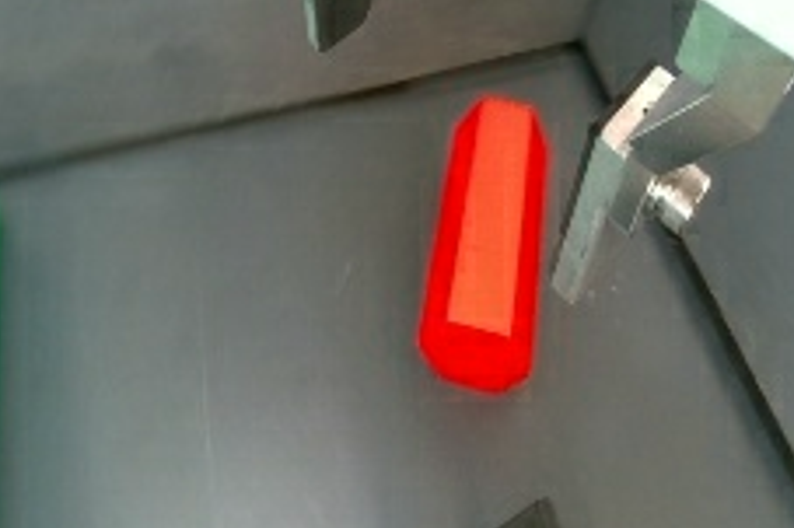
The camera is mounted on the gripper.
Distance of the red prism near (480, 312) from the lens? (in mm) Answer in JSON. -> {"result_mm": 227}
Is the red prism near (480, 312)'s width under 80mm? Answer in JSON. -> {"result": true}
